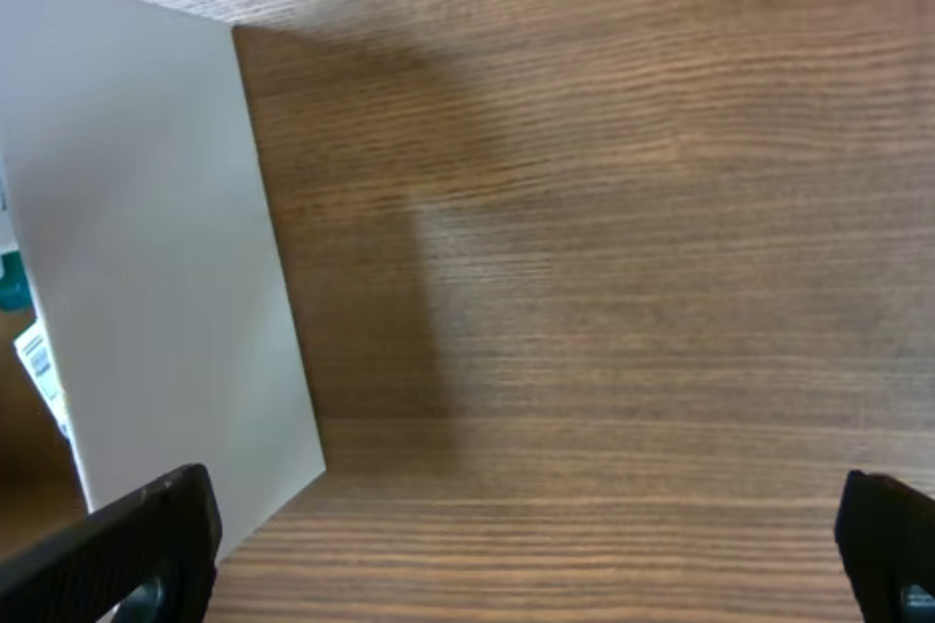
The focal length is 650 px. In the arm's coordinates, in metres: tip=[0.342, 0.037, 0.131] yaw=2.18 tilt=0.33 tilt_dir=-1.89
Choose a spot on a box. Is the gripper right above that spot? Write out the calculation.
Box: at (103, 71)
Where the gripper would land: (627, 295)
Error right in the image ~ -0.152 m
Error up in the image ~ 0.073 m
Image right, in the arm's axes = (cos(yaw), sin(yaw)) = (cos(2.18), sin(2.18)) = (-0.572, 0.820)
Image up, in the arm's axes = (-sin(yaw), cos(yaw)) = (-0.820, -0.572)
Move = error right * image right + error up * image up = -0.152 * (-0.572, 0.820) + 0.073 * (-0.820, -0.572) = (0.027, -0.166) m
Goal = tip + move = (0.342, 0.037) + (0.027, -0.166) = (0.369, -0.129) m
Length of the move = sqrt(0.027**2 + (-0.166)**2) = 0.168 m
Lined up (within 0.02 m)? 0.168 >= 0.02, so no
